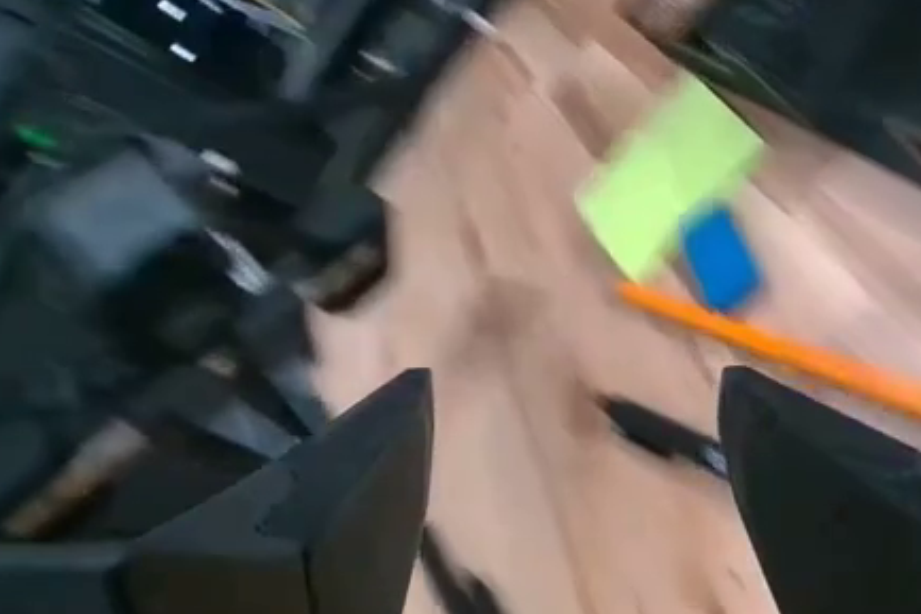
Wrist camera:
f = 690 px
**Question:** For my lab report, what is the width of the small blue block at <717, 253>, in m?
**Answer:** 0.022 m.

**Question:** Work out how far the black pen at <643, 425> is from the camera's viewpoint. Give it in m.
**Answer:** 0.240 m.

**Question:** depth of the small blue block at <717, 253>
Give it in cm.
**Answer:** 24.6 cm.

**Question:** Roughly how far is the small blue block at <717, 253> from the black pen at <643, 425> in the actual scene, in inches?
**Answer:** 2.6 in.

